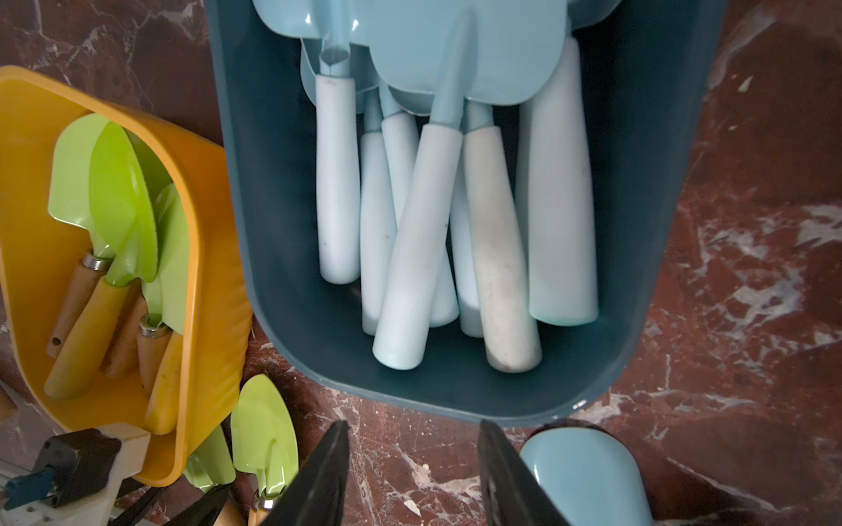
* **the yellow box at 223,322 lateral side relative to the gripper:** left
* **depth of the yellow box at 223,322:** 19.5 centimeters
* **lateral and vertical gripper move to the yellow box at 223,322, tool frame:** left 12.6 centimeters / down 3.2 centimeters
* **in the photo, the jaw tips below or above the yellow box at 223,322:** below
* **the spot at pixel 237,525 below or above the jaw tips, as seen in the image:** below
